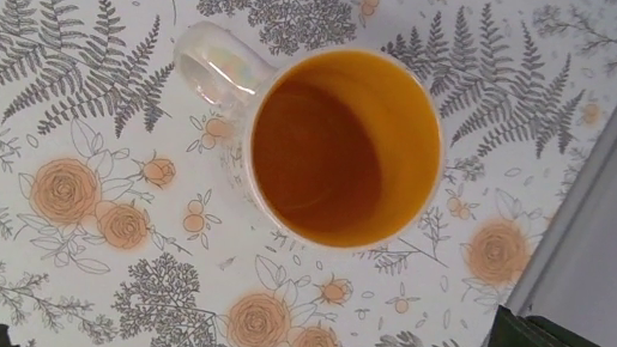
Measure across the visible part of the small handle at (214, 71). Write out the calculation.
Physical size ≈ 4.1 cm
Opposite edges: (197, 92), (239, 41)
Size in pixels = sqrt((239 - 197)^2 + (92 - 41)^2) = 66 px
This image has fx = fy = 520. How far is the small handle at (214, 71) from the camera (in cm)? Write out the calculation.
Depth = focal length * physical size / size in pixels = 520 * 4.1 / 66 = 32.3 cm
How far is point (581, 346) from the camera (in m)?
0.077
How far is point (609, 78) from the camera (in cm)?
36.9
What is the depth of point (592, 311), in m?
0.365
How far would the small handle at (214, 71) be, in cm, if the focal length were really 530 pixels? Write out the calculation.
Depth = focal length * physical size / size in pixels = 530 * 4.1 / 66 = 32.9 cm
